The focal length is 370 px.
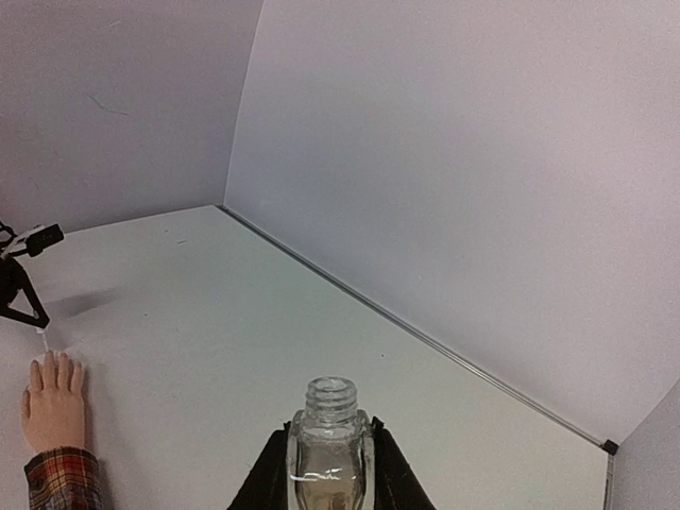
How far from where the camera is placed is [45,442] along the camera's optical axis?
0.862 feet

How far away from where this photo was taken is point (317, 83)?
0.752 m

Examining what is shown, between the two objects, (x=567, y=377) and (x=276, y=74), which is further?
(x=276, y=74)

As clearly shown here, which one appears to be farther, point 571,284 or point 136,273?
point 136,273

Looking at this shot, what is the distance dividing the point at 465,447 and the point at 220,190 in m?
0.905

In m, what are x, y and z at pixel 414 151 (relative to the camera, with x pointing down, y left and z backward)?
(-0.193, -0.153, -0.650)

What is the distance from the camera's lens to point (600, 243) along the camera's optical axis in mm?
476

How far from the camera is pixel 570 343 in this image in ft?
1.751

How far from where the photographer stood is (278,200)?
897 mm

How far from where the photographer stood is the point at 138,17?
23.18 inches

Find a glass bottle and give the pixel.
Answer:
[330,446]

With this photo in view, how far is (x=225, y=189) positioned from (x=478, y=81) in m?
0.754

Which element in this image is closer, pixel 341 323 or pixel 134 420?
pixel 134 420

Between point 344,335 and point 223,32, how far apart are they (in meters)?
0.766

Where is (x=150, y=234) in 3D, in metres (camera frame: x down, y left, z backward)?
(-0.048, 0.410, -0.758)

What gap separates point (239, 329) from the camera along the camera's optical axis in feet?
1.875

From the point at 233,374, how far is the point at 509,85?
2.048ft

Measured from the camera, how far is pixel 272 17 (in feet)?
2.588
